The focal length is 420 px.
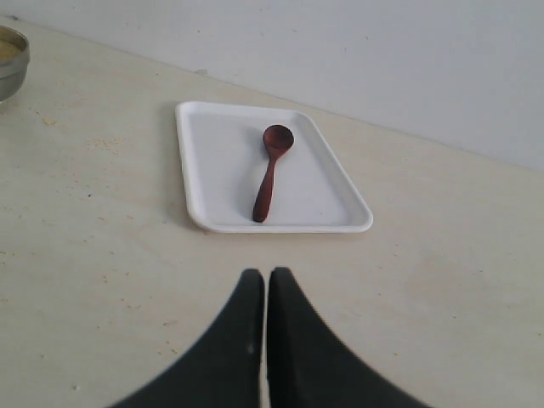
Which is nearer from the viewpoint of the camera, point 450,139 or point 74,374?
point 74,374

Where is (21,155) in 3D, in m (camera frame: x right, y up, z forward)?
(-0.247, 0.030, 0.420)

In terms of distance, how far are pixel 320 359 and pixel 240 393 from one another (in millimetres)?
18

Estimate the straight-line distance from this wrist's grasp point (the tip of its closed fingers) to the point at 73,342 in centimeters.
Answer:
21.6

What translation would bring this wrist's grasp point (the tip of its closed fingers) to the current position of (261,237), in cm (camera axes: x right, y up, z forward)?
(-0.8, -1.7, 27.9)

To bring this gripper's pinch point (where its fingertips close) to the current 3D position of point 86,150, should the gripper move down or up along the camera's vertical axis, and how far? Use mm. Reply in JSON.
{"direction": "up", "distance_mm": 70}

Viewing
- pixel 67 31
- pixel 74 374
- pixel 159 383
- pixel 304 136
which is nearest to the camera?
pixel 159 383

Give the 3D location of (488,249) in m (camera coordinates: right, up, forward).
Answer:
(0.238, -0.069, 0.462)

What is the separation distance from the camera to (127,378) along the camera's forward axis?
0.27m

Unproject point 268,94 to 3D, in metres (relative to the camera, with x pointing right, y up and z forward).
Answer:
(-0.003, 0.147, 0.675)

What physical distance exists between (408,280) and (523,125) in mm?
368

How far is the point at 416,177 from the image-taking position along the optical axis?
1.839 feet

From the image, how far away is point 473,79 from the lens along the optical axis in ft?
1.94

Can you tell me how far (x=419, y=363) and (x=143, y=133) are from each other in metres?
0.38

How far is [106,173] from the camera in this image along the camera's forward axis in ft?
1.40

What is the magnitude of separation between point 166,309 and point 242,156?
23.5 centimetres

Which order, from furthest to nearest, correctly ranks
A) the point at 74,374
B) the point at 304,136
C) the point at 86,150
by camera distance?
1. the point at 304,136
2. the point at 86,150
3. the point at 74,374

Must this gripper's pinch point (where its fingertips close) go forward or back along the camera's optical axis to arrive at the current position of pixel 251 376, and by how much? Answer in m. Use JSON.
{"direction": "back", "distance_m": 0.053}

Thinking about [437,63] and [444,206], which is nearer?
[444,206]

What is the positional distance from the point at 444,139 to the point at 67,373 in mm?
589

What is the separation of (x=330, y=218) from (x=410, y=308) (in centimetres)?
12.0

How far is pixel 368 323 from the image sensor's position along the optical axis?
0.34m

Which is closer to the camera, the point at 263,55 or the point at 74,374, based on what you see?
the point at 74,374

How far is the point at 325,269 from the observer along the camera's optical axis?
0.38 meters

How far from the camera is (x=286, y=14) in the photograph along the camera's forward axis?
599 mm

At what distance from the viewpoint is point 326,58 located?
2.042 feet

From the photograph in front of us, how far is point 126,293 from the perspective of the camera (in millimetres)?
317
